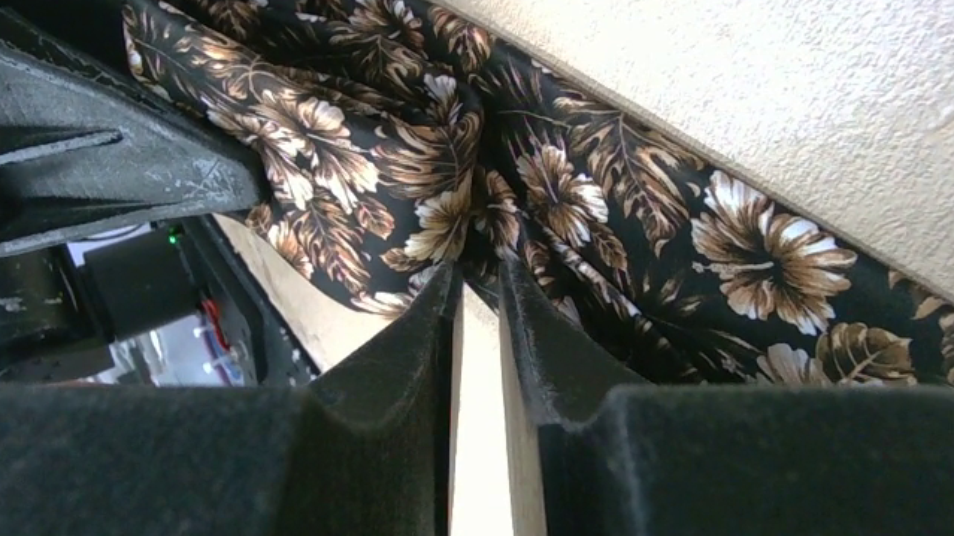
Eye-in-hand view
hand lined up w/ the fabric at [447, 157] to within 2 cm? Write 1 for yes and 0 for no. 0
